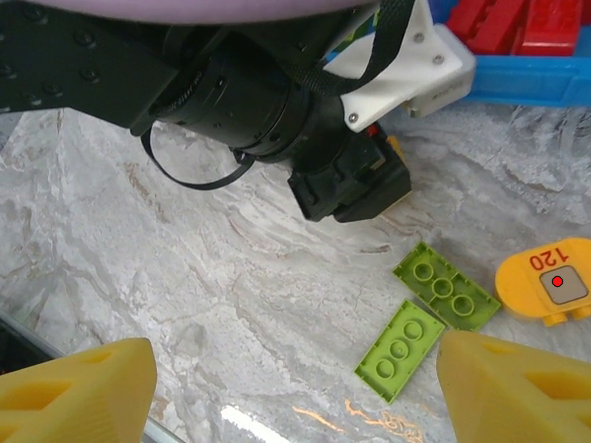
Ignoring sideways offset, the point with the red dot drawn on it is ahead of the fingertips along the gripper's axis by 11.0 centimeters.
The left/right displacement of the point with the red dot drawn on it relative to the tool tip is 15.2 centimeters right.
